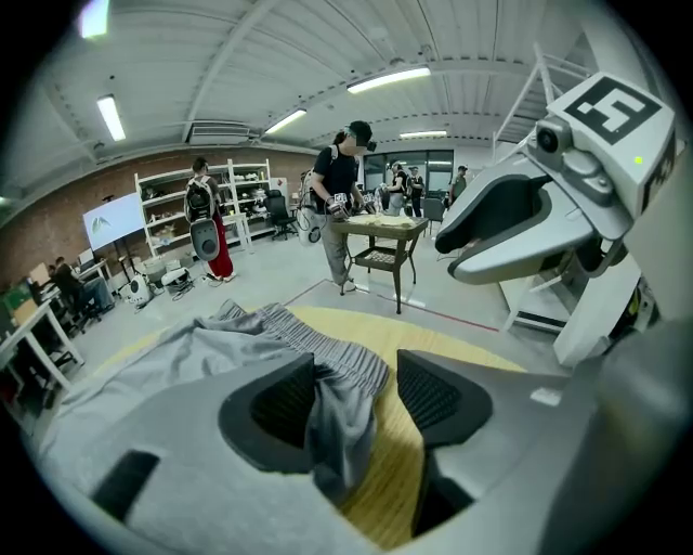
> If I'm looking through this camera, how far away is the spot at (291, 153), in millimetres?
Around 4342 millimetres.
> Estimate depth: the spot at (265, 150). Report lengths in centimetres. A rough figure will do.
It's 366 centimetres away.
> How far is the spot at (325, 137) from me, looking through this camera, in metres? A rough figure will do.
Its depth is about 4.22 metres.
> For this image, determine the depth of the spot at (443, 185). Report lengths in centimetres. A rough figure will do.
The depth is 478 centimetres.
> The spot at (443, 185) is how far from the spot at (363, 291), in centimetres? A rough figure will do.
Roughly 540 centimetres.
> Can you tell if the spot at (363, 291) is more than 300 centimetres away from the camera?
no
